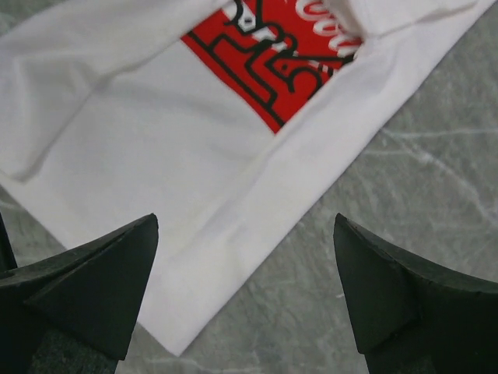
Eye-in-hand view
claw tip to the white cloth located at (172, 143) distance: 0.18 m.
